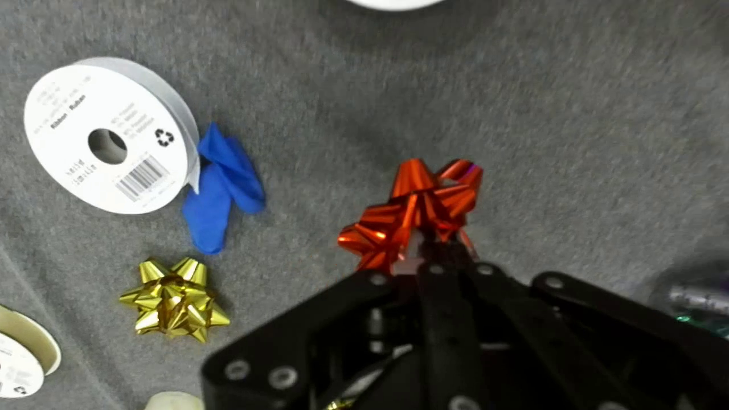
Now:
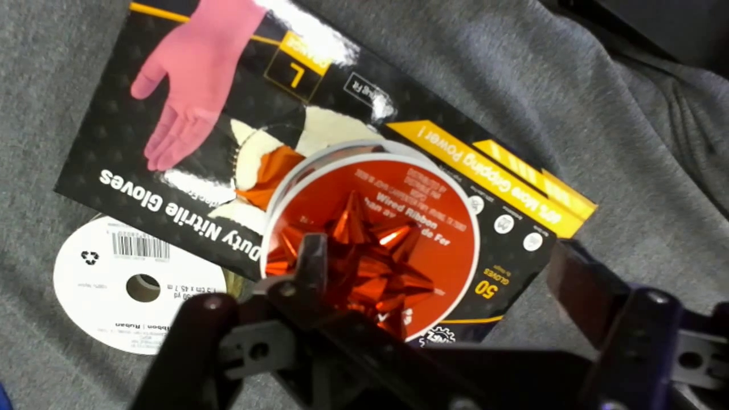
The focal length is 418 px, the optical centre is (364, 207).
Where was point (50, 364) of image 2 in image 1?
[285, 92]
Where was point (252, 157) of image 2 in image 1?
out of view
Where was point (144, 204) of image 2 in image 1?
out of view
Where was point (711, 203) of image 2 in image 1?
out of view
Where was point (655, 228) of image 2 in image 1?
out of view
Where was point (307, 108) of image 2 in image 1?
out of view
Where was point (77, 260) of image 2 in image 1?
out of view
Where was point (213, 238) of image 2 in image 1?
out of view
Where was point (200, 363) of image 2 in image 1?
on the gripper
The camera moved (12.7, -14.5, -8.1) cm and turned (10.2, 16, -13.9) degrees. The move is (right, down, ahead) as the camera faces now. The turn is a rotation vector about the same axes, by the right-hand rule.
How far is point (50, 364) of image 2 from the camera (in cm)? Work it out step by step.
Same point in image 1: (285, 92)
Lens distortion: small
Without the rotation = (285, 92) rotated by (-10.2, -16, 13.9) degrees = (184, 132)
Parallax in y = 132 - 364 = -232 px
Pixels from centre = 132 - 207 = -75 px
Depth = (focal length · move down - pixels from centre · move ahead) / parallax = (418 · (-14.5) - (-75) · (-8.1)) / (-232) = (-6061 - 607.5) / (-232) = -6668.5 / (-232) = 28.7 cm
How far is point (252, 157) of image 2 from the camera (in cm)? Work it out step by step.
Same point in image 1: out of view, so can't triangulate
Depth ≈ 19.5 cm
